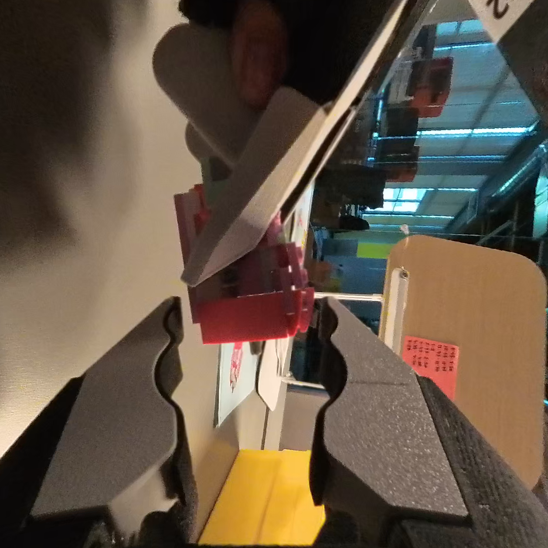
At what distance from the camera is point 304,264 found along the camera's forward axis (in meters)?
3.171

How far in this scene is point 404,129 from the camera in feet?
15.040

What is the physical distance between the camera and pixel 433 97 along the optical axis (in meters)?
3.944

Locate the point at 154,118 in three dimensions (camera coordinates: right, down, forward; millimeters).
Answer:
(-61, -73, 186)

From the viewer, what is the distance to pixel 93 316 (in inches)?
5.66

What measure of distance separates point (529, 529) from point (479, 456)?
0.015 meters

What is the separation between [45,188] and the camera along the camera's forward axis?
0.122 metres

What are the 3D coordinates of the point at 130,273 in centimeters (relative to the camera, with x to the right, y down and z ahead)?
(-7.1, 0.2, 16.9)

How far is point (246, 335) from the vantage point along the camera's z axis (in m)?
0.125

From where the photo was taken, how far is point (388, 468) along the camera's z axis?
65mm

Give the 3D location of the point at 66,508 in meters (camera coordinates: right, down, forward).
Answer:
(-0.037, 0.042, 0.054)

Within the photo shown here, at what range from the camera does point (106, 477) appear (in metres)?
0.060

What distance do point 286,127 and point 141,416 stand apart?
0.282 ft

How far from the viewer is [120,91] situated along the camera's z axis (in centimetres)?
16.0
